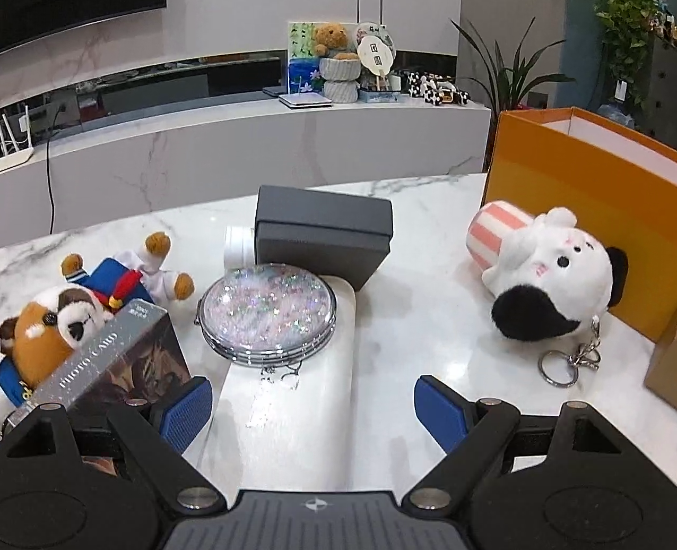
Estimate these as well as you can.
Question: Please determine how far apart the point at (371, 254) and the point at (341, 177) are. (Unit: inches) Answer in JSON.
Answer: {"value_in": 46.7}

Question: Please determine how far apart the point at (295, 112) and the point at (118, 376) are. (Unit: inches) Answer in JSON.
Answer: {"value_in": 45.7}

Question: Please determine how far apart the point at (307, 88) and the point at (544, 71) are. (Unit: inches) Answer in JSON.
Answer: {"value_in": 52.6}

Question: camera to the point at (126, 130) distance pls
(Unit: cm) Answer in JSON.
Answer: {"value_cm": 106.1}

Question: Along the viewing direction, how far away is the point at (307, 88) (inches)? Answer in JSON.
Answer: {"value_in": 53.4}

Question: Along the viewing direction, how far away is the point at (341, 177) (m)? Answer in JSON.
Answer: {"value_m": 1.362}

